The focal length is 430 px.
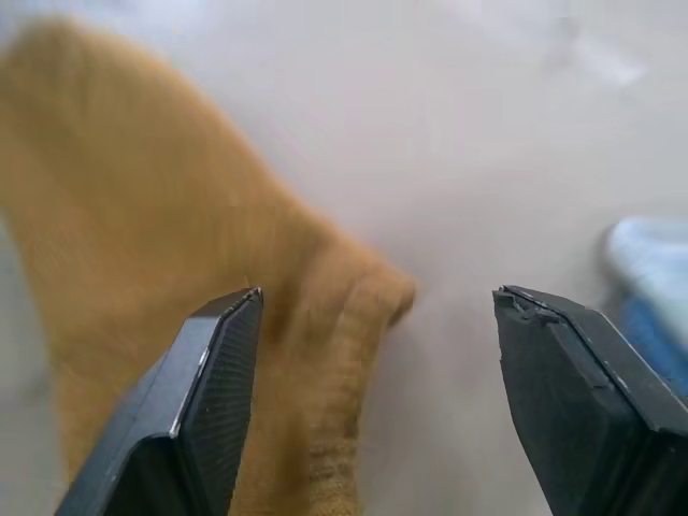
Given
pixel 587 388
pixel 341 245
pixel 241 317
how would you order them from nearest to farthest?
pixel 587 388 → pixel 241 317 → pixel 341 245

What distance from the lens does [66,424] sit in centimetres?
9.8

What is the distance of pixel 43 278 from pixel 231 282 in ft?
0.166

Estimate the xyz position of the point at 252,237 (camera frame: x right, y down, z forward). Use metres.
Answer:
(-0.025, -0.006, 0.121)

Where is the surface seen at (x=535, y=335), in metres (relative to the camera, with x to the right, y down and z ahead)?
(0.037, 0.014, 0.079)

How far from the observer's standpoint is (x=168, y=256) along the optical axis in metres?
0.119

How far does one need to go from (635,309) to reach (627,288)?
1.3cm

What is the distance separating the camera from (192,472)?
59 millimetres

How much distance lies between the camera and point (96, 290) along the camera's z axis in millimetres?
112

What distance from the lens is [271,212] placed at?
0.124m

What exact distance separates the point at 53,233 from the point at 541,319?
12.8 cm

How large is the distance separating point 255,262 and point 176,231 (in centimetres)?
2.6

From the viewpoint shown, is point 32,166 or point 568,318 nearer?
point 568,318

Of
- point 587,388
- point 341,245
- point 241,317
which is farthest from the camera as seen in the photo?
point 341,245

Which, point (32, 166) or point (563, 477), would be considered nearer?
point (563, 477)

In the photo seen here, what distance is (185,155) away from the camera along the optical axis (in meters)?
0.133

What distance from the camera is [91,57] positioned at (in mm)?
147

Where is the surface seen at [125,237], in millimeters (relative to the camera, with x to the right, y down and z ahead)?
(-62, -6, 122)

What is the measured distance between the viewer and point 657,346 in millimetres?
120

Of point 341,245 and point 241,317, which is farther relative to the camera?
point 341,245

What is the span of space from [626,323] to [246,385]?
0.118m

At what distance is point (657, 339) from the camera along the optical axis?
121mm

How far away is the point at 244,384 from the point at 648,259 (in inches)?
5.24
